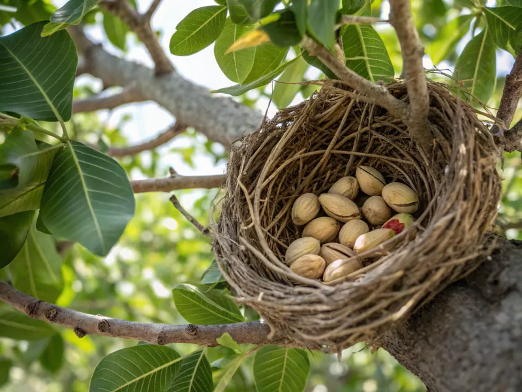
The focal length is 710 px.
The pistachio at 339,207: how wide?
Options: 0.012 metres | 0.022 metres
0.012 metres
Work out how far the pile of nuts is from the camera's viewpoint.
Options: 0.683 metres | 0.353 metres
0.353 metres
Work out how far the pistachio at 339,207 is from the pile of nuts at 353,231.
0.017 metres.
